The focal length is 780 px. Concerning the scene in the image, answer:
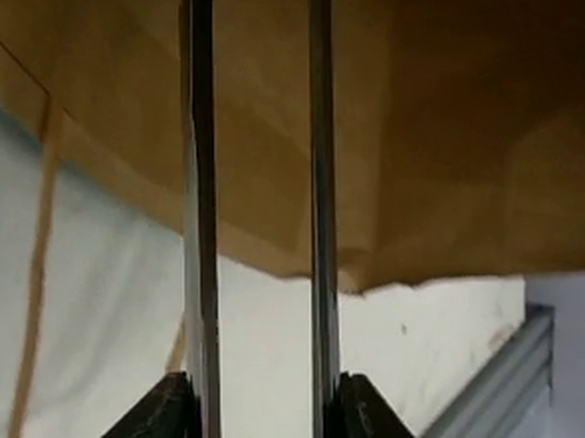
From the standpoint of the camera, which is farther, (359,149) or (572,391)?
(572,391)

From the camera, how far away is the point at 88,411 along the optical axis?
0.26m

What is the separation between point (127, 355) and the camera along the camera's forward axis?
27.0 cm

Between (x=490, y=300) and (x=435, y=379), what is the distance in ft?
0.30

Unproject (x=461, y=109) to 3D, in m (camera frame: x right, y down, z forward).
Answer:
(0.063, -0.040, 0.288)

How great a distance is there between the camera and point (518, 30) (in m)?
0.29

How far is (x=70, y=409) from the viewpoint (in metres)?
0.25

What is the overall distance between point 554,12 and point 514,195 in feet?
0.24

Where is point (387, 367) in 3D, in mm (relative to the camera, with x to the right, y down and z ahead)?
(54, 84, 430)

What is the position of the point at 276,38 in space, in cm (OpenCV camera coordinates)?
(-0.5, -6.2, 26.9)

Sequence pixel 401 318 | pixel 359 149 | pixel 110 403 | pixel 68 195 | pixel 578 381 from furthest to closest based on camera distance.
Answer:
pixel 578 381 > pixel 401 318 > pixel 359 149 > pixel 110 403 > pixel 68 195

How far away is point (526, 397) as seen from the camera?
62.9cm

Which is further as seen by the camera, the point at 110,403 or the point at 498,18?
the point at 498,18

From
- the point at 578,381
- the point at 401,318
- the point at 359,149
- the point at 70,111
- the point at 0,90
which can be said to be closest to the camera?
the point at 0,90

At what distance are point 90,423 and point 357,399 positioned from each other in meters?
0.16

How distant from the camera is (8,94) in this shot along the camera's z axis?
18.0 cm

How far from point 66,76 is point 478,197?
14.3 centimetres

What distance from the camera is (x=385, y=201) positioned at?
0.936 ft

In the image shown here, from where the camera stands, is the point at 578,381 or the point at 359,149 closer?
the point at 359,149

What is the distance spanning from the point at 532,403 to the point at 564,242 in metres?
0.44

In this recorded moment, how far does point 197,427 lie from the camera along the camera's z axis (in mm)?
128

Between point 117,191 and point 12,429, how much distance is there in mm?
79

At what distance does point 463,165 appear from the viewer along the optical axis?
27.8 cm
